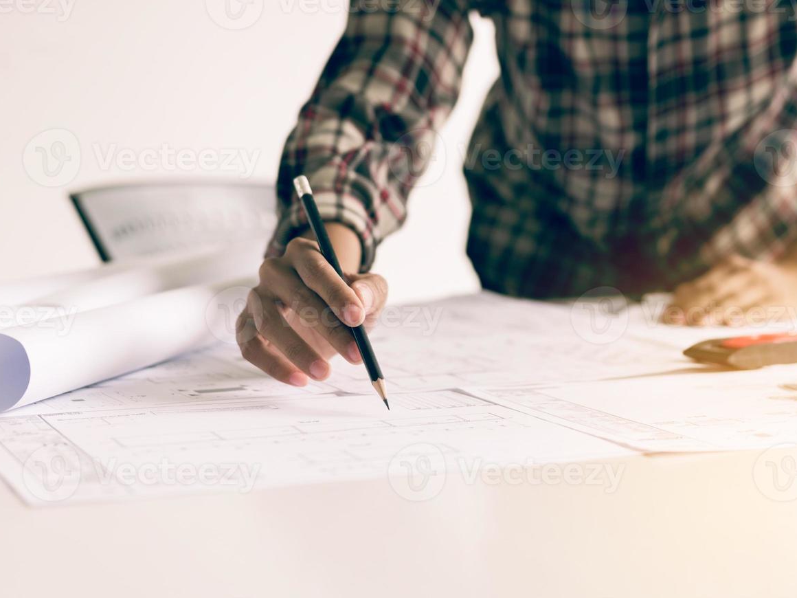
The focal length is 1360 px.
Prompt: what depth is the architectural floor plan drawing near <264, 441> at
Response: Around 75.0 cm

